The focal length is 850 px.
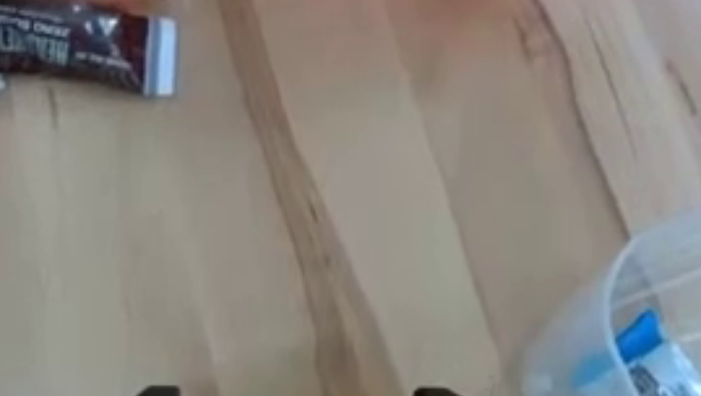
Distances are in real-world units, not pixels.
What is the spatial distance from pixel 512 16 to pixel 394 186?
0.077m

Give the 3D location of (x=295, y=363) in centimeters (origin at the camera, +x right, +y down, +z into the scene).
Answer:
(-1.7, 5.2, 26.1)

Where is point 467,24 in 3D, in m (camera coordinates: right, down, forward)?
(0.039, -0.059, 0.311)

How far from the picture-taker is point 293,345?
0.862 feet

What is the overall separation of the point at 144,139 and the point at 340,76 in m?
0.070

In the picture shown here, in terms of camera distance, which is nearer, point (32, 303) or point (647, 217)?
point (32, 303)

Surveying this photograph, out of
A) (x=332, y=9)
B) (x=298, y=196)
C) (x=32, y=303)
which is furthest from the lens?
(x=332, y=9)

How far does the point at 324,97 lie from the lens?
293 millimetres

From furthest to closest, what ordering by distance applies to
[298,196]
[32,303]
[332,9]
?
[332,9] → [298,196] → [32,303]

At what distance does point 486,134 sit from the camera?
0.976ft

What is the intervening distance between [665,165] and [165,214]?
0.169 m

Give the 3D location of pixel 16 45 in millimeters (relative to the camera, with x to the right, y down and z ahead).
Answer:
(-107, -49, 267)

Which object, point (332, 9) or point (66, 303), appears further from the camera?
point (332, 9)

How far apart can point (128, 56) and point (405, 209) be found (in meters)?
0.104

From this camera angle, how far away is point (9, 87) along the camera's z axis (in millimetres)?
277

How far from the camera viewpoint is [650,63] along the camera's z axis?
31.6 cm

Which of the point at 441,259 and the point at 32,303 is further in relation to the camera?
the point at 441,259

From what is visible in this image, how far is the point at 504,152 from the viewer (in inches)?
11.66

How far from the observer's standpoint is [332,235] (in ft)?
0.908

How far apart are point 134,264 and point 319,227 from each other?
0.200 ft

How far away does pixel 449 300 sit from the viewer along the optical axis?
275 mm

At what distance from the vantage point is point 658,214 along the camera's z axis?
0.972 feet

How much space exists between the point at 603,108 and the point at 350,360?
4.93 inches
